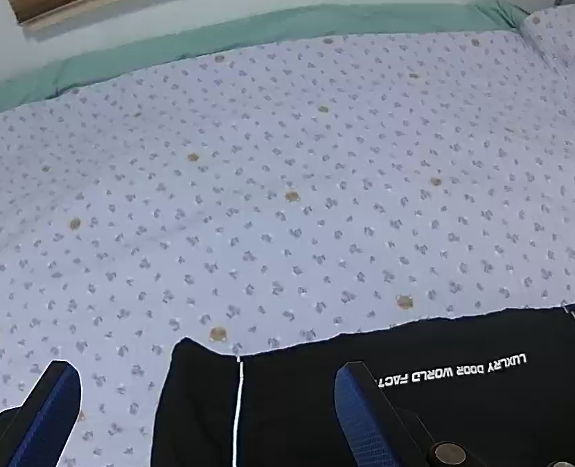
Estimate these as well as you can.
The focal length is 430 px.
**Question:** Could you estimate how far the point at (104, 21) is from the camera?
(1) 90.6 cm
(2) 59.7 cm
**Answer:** 1

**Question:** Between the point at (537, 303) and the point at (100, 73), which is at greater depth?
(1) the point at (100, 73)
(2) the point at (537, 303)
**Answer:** 1

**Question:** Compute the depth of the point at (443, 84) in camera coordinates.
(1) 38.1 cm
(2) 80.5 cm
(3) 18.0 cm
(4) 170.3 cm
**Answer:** 2

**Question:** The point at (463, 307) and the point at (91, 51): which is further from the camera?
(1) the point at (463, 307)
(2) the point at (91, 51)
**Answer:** 2

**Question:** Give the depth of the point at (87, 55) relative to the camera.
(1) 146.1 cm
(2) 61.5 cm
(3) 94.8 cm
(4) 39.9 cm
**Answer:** 3

